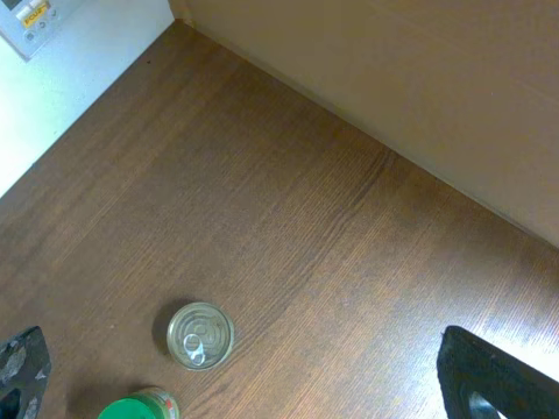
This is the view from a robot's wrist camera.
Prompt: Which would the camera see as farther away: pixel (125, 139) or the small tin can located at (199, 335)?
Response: Pixel (125, 139) sits farther back.

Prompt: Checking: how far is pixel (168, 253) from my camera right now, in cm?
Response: 49.0 cm, roughly.

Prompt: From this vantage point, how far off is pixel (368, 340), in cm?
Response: Looks like 46.0 cm.

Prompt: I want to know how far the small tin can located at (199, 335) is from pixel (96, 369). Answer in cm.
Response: About 14.4 cm.

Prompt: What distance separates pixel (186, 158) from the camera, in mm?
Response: I'd say 532 mm.

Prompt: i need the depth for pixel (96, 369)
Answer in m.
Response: I'd estimate 0.446 m.

